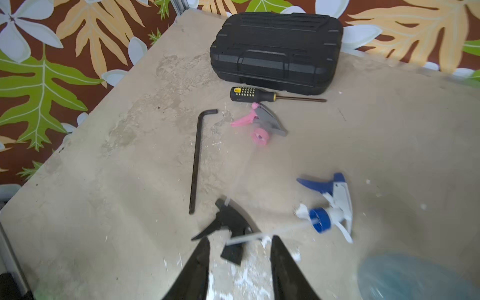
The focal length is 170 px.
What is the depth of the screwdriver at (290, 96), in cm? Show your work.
Real size ≈ 19.1 cm
Endpoints: (230, 93), (326, 99)
Apparent size = √((326 - 230)² + (99 - 93)²) = 96 px
Depth = focal length · real size / apparent size = 170 · 19.1 / 96 = 33.8 cm
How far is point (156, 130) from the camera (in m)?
0.38
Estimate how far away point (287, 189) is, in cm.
28.5
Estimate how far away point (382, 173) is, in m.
0.27
